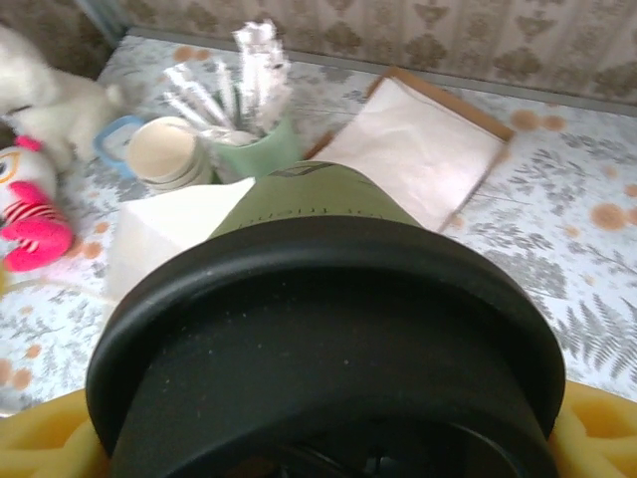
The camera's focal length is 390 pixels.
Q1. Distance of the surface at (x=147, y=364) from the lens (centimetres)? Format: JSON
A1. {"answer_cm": 6.2}

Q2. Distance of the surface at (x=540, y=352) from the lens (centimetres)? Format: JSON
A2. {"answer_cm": 6.1}

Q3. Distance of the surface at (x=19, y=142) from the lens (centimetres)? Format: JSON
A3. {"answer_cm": 60.7}

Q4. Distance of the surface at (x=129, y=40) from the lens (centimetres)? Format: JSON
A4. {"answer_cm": 77.4}

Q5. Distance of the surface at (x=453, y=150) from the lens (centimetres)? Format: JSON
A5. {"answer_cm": 53.7}

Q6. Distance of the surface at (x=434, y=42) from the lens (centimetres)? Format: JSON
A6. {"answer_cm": 60.6}

